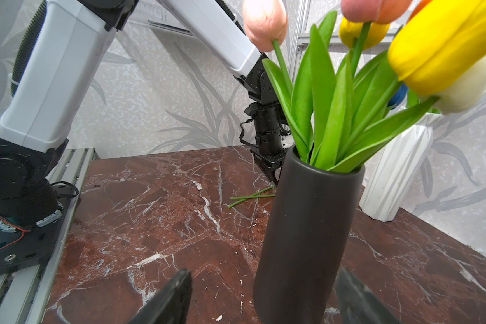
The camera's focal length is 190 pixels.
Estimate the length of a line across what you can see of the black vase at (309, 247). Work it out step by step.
Actual size ≈ 7.7 cm
Edges: (265, 235), (341, 257)
Size in pixels = √((341 - 265)² + (257 - 235)²) = 79 px
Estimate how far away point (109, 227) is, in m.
0.344
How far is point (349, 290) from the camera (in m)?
0.079
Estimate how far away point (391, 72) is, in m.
0.115
